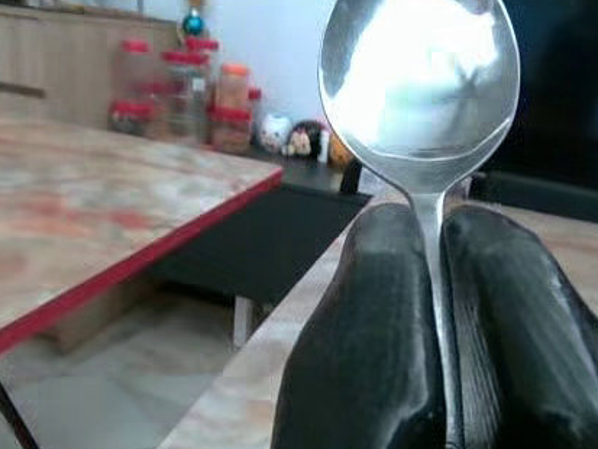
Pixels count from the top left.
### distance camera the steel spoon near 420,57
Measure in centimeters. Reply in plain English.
From the lens, the steel spoon near 420,57 is about 11.5 cm away.

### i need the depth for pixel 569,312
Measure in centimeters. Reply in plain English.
In camera coordinates, pixel 569,312 has a depth of 6.5 cm.

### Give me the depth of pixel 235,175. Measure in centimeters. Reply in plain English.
In this image, the depth of pixel 235,175 is roughly 88.9 cm.

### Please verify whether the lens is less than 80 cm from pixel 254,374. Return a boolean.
true

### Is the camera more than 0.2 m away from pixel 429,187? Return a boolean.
false

